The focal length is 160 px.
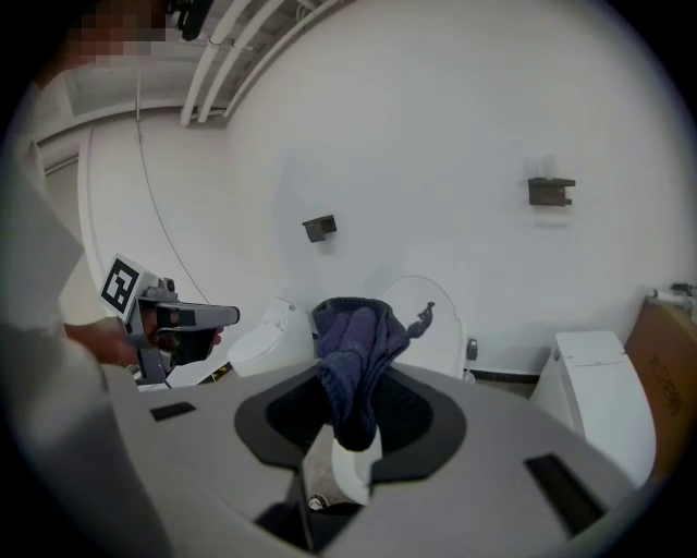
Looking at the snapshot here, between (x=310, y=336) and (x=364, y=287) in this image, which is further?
(x=310, y=336)

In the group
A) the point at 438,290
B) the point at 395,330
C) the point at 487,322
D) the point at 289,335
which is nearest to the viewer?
the point at 395,330

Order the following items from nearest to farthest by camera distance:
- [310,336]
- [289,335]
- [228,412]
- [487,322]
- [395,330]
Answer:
[228,412] < [395,330] < [487,322] < [289,335] < [310,336]

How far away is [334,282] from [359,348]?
1066 mm

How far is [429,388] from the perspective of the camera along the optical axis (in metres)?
0.062

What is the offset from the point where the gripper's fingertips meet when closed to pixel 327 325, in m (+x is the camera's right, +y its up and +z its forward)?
(-0.009, 0.023, 0.000)

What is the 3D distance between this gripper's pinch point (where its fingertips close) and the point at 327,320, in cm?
2.7

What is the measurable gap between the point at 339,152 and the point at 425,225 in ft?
1.972

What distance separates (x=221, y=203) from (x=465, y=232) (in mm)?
2004

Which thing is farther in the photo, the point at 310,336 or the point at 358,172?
the point at 310,336

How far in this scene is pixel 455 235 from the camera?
64.6 cm

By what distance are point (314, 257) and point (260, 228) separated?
677mm

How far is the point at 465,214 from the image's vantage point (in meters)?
0.589

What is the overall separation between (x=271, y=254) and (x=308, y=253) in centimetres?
48.1

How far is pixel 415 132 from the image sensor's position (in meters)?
0.543

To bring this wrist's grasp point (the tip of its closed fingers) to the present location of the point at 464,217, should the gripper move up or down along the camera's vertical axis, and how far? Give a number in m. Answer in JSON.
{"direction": "up", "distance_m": 0.321}

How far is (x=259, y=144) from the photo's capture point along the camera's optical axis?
1.005 m

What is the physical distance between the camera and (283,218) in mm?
1155

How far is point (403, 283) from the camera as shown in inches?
21.39

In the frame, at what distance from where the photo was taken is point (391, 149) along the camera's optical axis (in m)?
0.630

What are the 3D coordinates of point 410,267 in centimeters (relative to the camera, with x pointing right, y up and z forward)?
(29.9, 6.5, 81.6)

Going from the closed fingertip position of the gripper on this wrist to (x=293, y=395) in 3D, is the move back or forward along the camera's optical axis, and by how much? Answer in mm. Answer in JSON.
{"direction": "back", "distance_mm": 43}

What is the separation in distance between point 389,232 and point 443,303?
46.1 centimetres

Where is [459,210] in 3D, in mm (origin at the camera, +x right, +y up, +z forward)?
(457, 296, 599)

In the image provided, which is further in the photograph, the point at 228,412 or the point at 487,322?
the point at 487,322

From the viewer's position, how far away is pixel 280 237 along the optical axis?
1.253 metres

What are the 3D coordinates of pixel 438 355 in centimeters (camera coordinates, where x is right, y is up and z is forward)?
(31.9, -27.9, 53.4)
